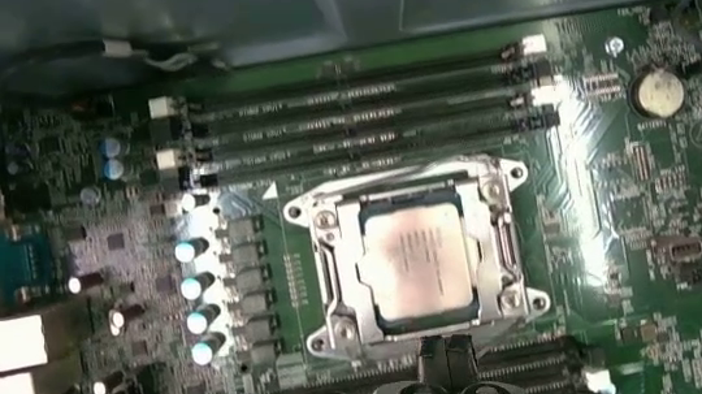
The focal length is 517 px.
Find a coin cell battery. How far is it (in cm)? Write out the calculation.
Pixel: (657, 91)
Edge pixels: (629, 85), (685, 99)
Apparent span = √((685 - 629)² + (99 - 85)²) = 58 px
Real span ≈ 2.4 cm
Depth = focal length × real span / apparent span = 517 × 2.4 / 58 = 21.4 cm
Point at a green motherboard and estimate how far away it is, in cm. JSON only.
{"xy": [652, 199], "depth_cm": 22.4}
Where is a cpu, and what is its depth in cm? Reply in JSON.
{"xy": [417, 259], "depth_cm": 21.1}
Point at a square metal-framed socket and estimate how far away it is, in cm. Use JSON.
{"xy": [325, 272], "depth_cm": 21.3}
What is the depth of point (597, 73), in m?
0.224
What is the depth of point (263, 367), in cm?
21.5
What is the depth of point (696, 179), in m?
0.226
